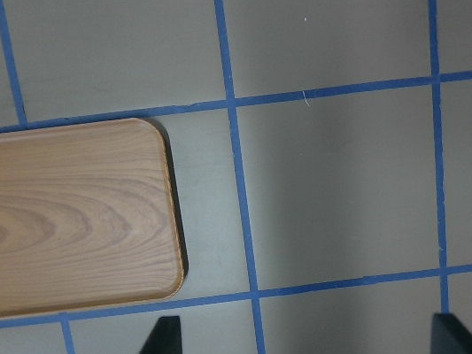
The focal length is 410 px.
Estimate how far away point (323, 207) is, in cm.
50.1
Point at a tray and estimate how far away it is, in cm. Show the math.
Position in the image: (83, 234)
Opposite edges: (65, 127), (86, 307)
Span in the image = √((86 - 65)² + (307 - 127)²) = 181 px
Real span ≈ 22.4 cm
Depth = focal length × real span / span in the image = 410 × 22.4 / 181 = 50.7 cm
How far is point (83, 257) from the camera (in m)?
0.50
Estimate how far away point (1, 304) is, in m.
0.51
